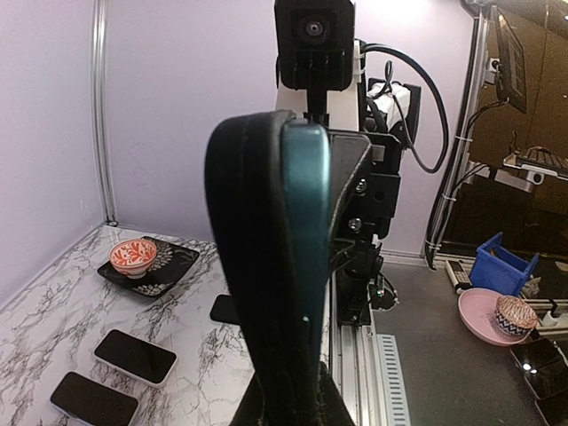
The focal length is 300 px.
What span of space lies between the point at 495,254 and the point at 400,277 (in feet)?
1.020

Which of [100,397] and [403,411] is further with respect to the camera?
[403,411]

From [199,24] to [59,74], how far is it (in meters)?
0.396

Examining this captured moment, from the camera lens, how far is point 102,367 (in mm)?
397

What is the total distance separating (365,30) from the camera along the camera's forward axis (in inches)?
23.75

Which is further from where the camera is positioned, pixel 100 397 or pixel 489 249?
pixel 489 249

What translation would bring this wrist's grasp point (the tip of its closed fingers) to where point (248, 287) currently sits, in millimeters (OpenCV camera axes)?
(-7, -42, -47)

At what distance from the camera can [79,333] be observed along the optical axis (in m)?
0.449

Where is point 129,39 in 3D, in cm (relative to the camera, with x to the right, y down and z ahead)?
(-45.6, -50.9, 66.2)

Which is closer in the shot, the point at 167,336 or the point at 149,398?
the point at 149,398

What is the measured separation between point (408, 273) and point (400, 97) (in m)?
0.493

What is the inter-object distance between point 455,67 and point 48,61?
1022mm

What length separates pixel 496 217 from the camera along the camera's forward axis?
97.05 inches

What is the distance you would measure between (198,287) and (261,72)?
53.1cm

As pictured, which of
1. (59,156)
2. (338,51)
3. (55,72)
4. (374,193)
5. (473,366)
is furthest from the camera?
(59,156)

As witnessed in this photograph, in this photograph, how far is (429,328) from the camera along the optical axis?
22.14 inches

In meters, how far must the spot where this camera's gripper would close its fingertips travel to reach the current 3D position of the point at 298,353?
0.052

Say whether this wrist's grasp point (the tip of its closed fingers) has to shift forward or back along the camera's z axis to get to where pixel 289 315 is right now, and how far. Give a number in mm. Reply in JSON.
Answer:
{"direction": "back", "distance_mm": 46}

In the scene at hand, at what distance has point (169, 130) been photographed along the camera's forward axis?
76.6 centimetres

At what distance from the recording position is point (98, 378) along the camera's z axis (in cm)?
37.6

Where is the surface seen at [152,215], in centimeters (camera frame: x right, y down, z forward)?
(-43.6, -1.2, 88.3)

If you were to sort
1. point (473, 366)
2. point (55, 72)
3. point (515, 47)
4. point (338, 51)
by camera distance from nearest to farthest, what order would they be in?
point (338, 51) < point (473, 366) < point (515, 47) < point (55, 72)

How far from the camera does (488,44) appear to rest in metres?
0.540

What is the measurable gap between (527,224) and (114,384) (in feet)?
11.393

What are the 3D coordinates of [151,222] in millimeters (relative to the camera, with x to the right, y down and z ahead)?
(-444, 11, 894)

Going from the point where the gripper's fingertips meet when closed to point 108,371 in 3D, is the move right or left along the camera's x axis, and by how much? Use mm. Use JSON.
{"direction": "left", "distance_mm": 303}

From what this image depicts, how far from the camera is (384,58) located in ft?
2.041
